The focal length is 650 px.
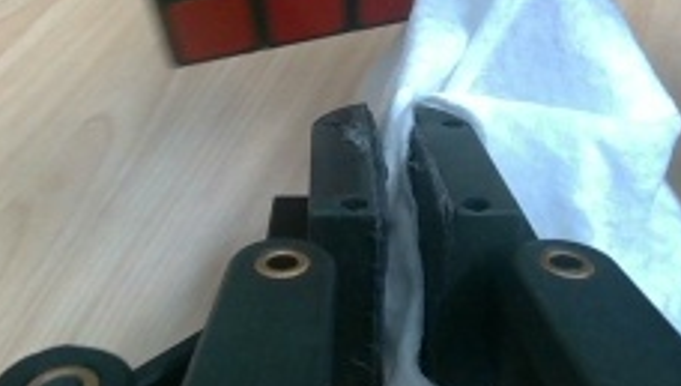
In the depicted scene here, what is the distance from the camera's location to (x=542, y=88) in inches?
4.16

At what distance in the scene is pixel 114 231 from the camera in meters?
0.20

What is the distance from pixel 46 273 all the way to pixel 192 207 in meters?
0.05

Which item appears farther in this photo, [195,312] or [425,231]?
[195,312]

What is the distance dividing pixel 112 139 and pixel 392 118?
0.499 feet

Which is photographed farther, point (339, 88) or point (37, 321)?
point (339, 88)

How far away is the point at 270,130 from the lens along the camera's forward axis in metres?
0.23

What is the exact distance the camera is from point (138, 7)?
0.853 feet

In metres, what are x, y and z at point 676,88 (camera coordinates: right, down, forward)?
(0.142, -0.044, 0.273)

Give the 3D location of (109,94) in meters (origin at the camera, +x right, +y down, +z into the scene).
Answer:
(-0.085, -0.036, 0.234)

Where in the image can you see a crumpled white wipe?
(566, 97)

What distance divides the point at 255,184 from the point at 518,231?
153mm

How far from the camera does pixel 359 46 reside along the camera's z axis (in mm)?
263

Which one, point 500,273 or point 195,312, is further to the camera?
point 195,312

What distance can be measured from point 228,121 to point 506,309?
17.5 centimetres

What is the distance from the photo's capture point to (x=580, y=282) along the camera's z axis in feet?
0.23

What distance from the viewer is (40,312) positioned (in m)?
0.19

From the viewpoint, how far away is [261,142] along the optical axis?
23.1 centimetres
